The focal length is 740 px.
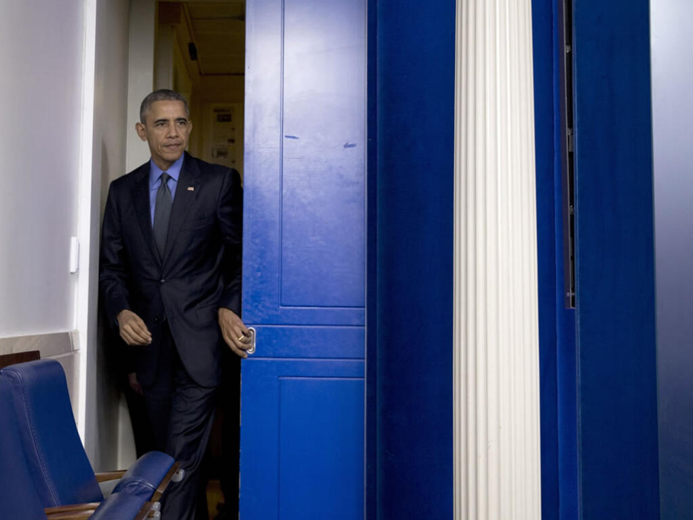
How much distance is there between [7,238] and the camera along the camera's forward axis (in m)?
2.31

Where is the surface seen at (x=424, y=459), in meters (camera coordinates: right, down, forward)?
(0.29, 0.75, 2.82)

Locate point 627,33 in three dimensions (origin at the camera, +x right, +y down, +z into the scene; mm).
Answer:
(786, -633, 2111)

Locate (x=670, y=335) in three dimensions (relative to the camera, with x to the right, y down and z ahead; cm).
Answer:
(83, 20, 194)

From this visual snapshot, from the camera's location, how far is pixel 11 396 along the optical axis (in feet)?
5.82

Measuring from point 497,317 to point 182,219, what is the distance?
1.88 metres

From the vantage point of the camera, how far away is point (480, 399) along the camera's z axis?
6.12 feet

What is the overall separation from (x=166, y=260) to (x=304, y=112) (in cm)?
91

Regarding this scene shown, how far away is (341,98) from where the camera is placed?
11.0ft

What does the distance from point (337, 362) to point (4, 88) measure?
1731 mm

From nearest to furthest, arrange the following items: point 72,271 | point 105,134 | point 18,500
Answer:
point 18,500 < point 72,271 < point 105,134

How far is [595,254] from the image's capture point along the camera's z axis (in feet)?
7.32

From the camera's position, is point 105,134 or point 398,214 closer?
point 398,214

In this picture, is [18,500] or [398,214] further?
[398,214]

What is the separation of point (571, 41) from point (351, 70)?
3.76 ft

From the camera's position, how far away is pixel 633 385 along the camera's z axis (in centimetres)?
217

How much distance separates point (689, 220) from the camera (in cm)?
195

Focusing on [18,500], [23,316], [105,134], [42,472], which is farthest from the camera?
[105,134]

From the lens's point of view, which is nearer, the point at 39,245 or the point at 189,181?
the point at 39,245

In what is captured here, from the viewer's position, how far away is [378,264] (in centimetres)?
297

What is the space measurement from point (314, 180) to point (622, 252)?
1532 millimetres

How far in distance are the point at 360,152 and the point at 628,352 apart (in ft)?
5.27

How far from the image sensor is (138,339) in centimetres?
313
